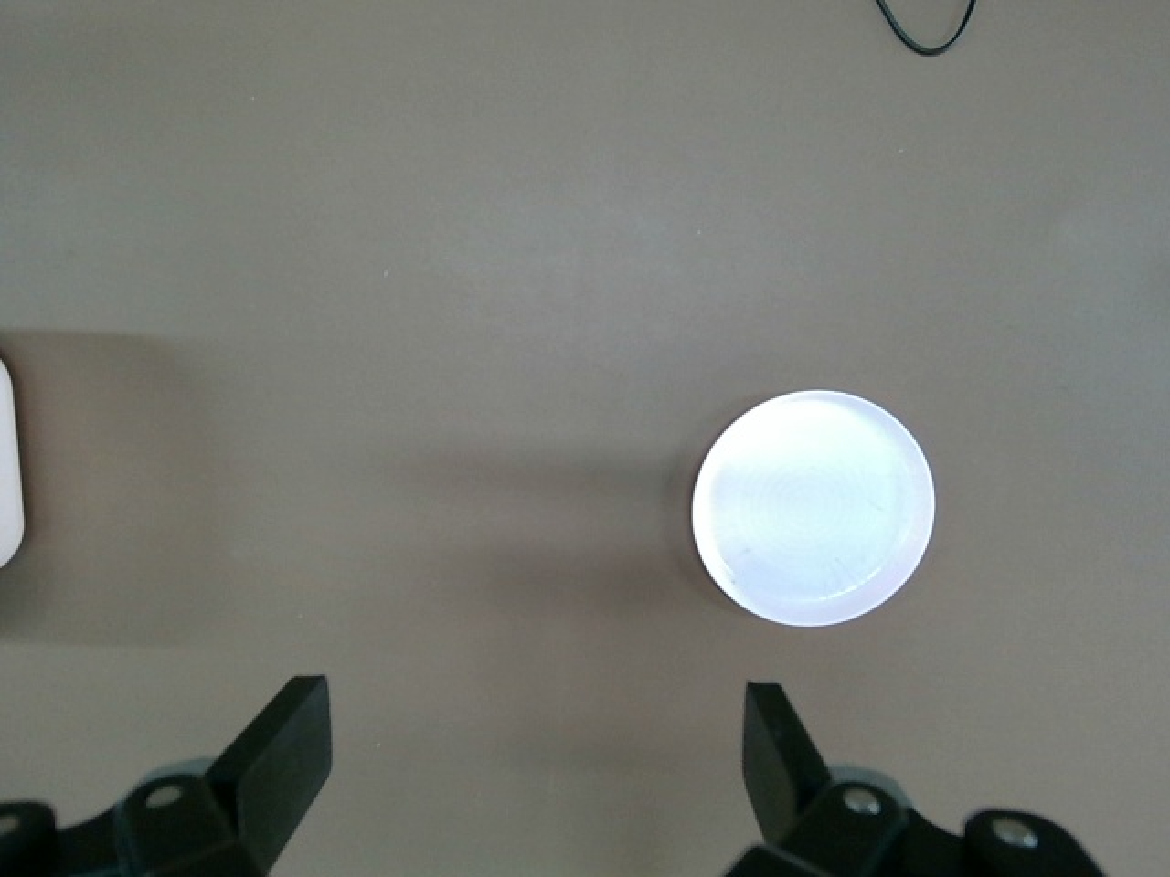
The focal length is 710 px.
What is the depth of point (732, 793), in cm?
59.0
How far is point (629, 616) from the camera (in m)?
0.572
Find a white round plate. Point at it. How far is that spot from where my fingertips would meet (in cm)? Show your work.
Where the fingertips would meet: pixel (542, 698), depth ~ 16.4 cm
White round plate: pixel (814, 488), depth ~ 55.2 cm
Ahead = object depth - fingertip depth = 55.2 - 16.4 = 38.8 cm
Right of the fingertips ~ 18.6 cm
Down from the fingertips ~ -2.3 cm
Total distance = sqrt(ahead**2 + right**2 + down**2) = sqrt(38.8**2 + 18.6**2 + (-2.3)**2) = 43.1 cm
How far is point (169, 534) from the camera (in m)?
0.571
